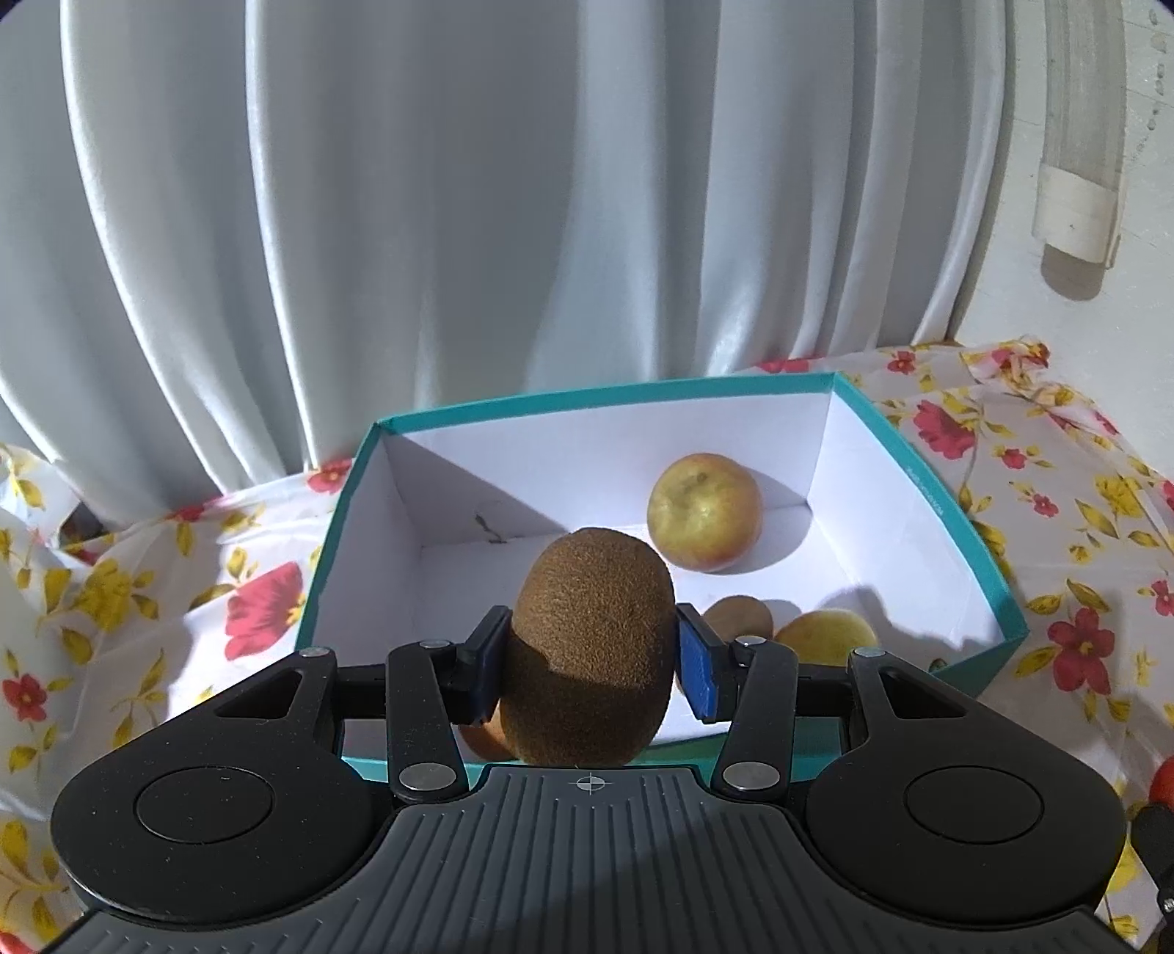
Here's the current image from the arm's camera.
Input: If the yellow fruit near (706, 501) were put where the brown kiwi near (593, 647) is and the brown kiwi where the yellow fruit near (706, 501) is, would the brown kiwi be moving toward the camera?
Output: No
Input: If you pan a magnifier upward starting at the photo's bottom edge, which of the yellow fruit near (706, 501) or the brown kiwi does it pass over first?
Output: The brown kiwi
